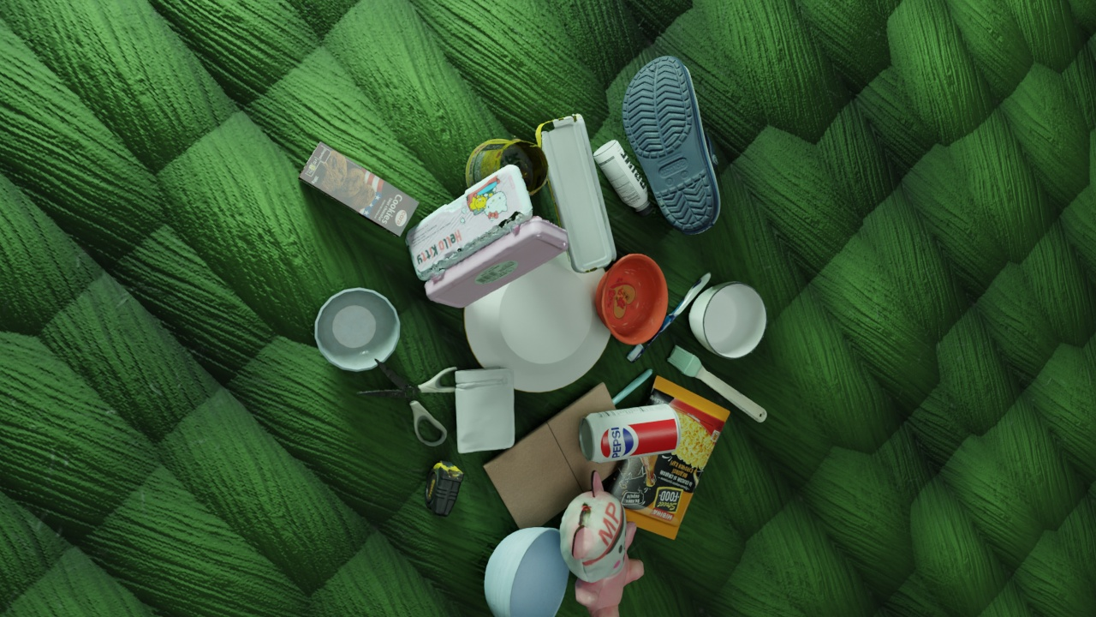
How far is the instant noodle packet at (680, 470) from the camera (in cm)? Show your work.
Edge pixels: (695, 393), (637, 526)
Actual size across the view ≈ 22.1 cm
Size in the image = √((695 - 637)² + (526 - 393)²) = 145 px
Focal length ≈ 790 px
Depth = focal length × actual size / size in the image = 790 × 22.1 / 145 = 120.4 cm
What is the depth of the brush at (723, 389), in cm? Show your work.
Edge pixels: (671, 353), (767, 415)
Actual size across the view ≈ 18.1 cm
Size in the image = √((767 - 671)² + (415 - 353)²) = 114 px
Depth = focal length × actual size / size in the image = 790 × 18.1 / 114 = 125.4 cm
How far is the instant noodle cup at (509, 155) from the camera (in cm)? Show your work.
Edge pixels: (466, 162), (547, 171)
Actual size across the view ≈ 10.6 cm
Size in the image = √((547 - 466)² + (171 - 162)²) = 81 px
Depth = focal length × actual size / size in the image = 790 × 10.6 / 81 = 103.4 cm
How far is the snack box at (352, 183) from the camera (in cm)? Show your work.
Edge pixels: (308, 158), (410, 219)
Actual size across the view ≈ 15.1 cm
Size in the image = √((410 - 308)² + (219 - 158)²) = 119 px
Depth = focal length × actual size / size in the image = 790 × 15.1 / 119 = 100.2 cm
